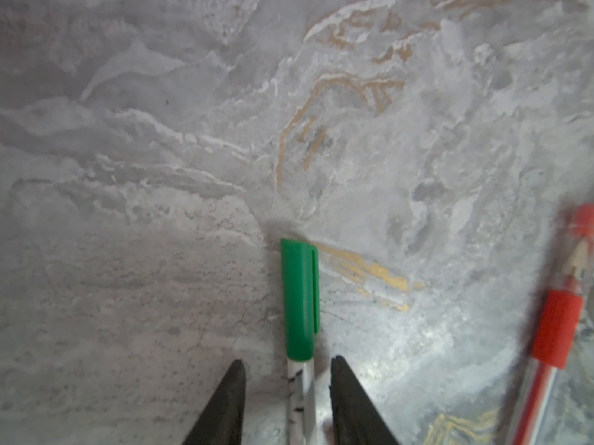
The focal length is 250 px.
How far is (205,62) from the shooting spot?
9.2cm

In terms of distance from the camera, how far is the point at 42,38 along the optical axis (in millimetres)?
84

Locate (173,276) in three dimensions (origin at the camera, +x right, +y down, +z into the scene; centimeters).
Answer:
(-4.6, 1.9, 9.0)

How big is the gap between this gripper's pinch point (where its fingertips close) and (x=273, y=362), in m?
0.007

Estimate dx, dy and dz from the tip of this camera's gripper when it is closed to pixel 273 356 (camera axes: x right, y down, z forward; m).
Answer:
(-0.006, -0.003, 0.002)

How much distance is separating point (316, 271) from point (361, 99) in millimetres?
66

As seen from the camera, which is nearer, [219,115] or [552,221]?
[219,115]

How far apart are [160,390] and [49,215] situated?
7.1cm

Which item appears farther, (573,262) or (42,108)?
(573,262)

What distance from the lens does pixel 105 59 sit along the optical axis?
0.285ft

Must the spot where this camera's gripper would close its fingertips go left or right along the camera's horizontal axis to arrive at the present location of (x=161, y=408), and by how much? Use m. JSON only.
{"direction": "left", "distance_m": 0.047}

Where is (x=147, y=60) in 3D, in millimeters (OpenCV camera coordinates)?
(-54, -54, 89)

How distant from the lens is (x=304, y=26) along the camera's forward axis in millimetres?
97

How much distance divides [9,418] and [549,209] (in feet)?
0.739

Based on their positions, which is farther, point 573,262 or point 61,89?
point 573,262

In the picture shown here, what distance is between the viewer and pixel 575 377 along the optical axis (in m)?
0.117

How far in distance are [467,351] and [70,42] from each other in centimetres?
18.9

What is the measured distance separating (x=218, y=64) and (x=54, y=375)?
0.120 metres

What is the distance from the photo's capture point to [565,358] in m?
0.106

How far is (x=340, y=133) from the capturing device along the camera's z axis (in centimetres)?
10.0

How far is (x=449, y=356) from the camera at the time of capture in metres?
0.107

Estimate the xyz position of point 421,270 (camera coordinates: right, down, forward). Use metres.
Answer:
(0.051, 0.019, 0.105)

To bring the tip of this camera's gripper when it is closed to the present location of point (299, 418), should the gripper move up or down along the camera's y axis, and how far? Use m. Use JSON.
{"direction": "down", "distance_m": 0.017}

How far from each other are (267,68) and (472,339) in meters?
0.134

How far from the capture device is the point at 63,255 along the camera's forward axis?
0.085 metres
